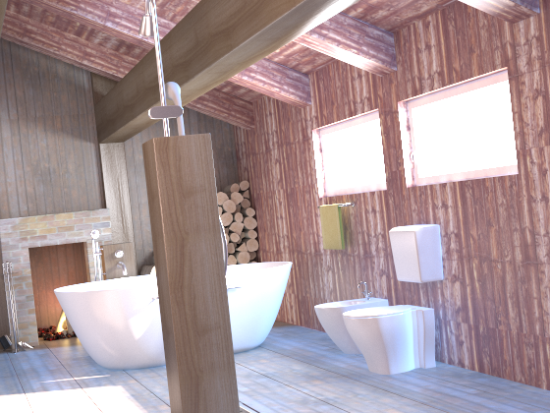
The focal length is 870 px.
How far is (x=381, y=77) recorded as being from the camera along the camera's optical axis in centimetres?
622

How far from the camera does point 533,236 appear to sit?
15.7 ft

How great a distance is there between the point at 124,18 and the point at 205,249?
3.71m

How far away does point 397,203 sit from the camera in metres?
6.18

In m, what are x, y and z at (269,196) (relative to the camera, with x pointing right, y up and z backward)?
(-0.06, 0.10, -8.68)

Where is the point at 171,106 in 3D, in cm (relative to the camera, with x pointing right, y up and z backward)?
(-48, 46, -402)

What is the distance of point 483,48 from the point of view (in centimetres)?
504

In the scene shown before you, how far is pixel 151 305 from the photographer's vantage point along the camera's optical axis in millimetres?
6459

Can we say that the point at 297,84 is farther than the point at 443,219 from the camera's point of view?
Yes

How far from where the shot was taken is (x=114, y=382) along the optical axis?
617cm

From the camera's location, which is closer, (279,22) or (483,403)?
(279,22)

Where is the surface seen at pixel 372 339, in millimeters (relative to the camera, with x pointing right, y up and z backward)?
(608, -835, -5525)

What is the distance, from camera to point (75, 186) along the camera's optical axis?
352 inches

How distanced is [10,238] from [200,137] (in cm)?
530

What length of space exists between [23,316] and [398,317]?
4443mm

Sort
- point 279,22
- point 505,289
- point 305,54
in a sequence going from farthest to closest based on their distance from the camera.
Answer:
point 305,54, point 505,289, point 279,22

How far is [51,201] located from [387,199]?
4.02 metres

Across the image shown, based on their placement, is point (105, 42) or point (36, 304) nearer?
point (105, 42)

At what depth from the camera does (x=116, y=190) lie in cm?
901

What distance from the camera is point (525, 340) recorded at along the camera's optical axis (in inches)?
194

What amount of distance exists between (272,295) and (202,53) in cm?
244

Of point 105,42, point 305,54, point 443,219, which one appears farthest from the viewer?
point 105,42

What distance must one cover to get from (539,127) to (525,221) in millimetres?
523
